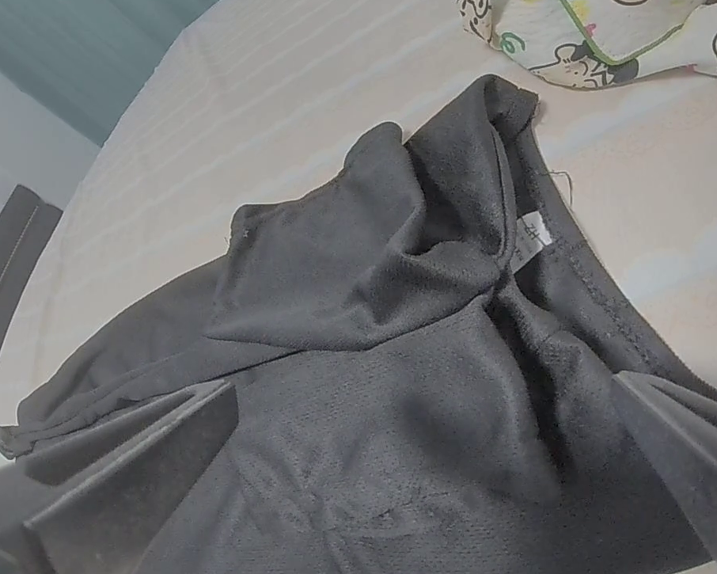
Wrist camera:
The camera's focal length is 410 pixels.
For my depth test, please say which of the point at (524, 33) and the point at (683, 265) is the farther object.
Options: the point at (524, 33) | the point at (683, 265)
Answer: the point at (524, 33)
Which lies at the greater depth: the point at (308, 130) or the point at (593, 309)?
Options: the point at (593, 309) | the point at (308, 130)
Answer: the point at (308, 130)
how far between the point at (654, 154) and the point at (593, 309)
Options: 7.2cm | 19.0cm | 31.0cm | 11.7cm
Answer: 7.2cm
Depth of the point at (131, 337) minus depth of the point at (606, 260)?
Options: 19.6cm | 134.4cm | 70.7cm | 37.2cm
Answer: 19.6cm
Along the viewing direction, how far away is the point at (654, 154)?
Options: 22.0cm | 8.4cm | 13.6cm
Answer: 13.6cm
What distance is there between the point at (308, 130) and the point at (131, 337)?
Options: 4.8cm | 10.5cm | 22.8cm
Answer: 22.8cm
